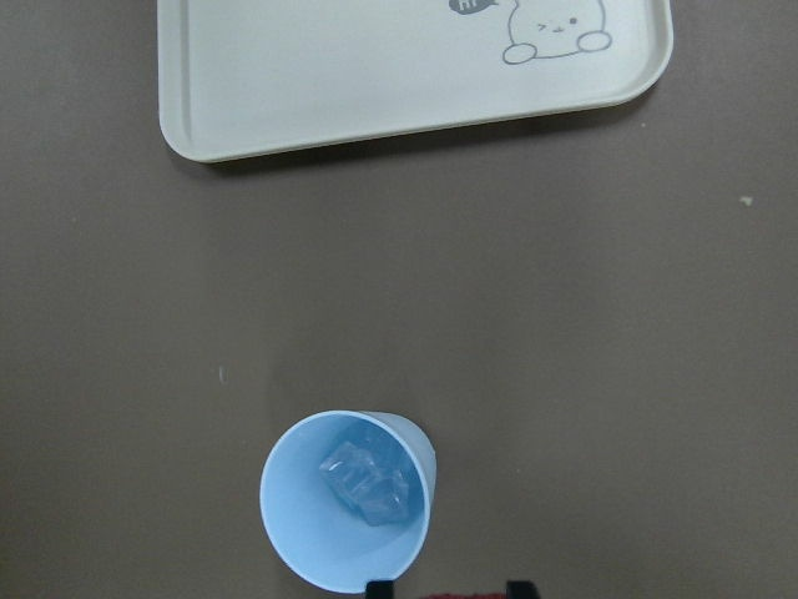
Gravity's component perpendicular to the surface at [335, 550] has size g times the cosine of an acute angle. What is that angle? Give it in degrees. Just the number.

83

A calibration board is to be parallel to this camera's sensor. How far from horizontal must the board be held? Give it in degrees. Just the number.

14

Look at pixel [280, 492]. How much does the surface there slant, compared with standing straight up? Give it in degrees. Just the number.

10

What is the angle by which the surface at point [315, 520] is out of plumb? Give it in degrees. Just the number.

7

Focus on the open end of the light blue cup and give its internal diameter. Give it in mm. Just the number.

72

